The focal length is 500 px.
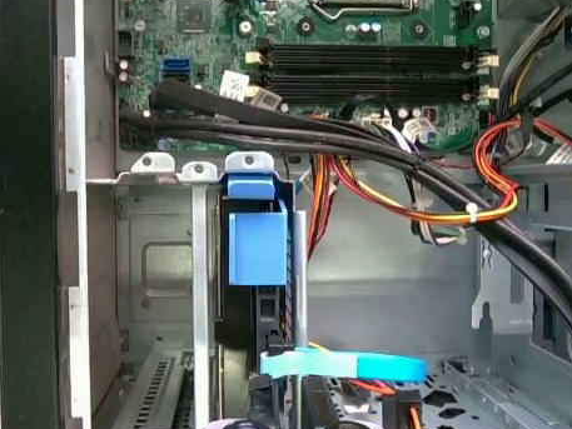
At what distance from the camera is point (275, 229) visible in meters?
0.179

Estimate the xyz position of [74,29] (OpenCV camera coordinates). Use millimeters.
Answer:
(-70, -61, 158)

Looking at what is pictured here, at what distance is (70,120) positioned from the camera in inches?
6.27

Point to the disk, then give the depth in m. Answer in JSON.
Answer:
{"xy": [257, 248], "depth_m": 0.178}

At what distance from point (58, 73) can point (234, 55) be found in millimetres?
171

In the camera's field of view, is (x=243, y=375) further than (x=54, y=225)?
Yes

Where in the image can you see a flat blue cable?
[347,365]

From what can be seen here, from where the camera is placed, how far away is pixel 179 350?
328 millimetres

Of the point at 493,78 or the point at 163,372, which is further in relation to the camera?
the point at 493,78

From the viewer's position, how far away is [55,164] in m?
0.154

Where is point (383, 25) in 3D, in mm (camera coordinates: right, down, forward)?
(64, -124, 323)

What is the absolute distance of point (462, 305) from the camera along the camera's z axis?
14.04 inches

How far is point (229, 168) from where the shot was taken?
17.6 centimetres

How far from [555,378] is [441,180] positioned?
129 millimetres

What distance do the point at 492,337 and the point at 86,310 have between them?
277 mm

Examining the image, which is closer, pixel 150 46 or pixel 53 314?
pixel 53 314

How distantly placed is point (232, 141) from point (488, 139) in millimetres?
162

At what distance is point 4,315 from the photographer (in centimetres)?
15.3

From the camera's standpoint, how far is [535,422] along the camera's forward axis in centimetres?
27.0
